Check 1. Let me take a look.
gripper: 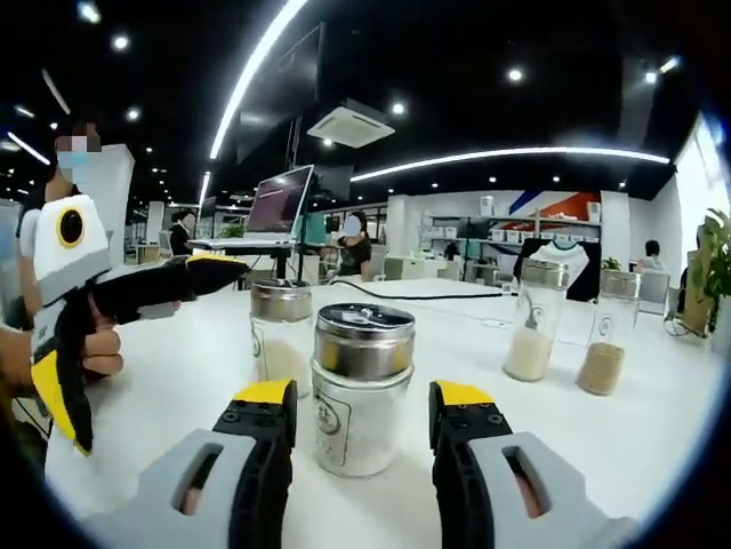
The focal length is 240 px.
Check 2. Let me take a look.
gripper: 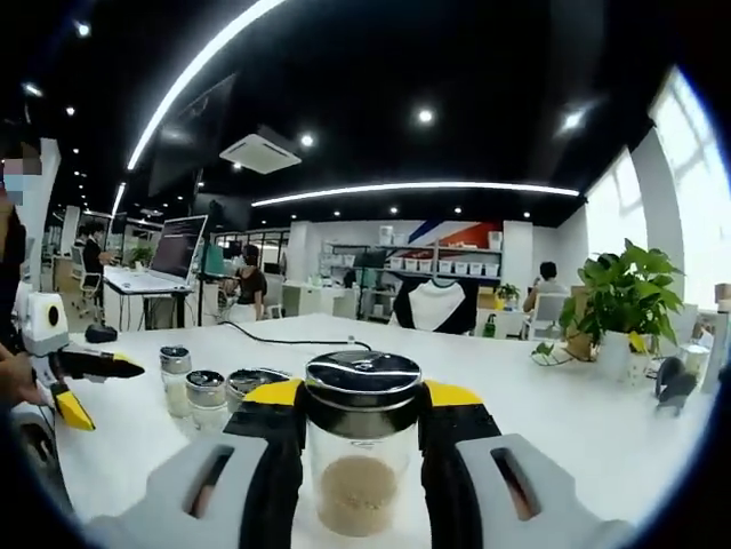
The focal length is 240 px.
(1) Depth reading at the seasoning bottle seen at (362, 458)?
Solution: 0.3 feet
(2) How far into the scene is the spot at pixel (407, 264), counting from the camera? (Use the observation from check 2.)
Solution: 17.0 feet
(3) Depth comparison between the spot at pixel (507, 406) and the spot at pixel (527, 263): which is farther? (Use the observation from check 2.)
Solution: The spot at pixel (527, 263)
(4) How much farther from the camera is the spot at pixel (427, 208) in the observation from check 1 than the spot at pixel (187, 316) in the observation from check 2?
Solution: 12.1 feet
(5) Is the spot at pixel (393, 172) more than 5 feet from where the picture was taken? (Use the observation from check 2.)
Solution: Yes
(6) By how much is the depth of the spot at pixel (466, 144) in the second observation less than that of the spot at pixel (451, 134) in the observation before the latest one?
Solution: 1.5 feet
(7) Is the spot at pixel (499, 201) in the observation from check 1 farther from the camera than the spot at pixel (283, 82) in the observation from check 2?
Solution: Yes
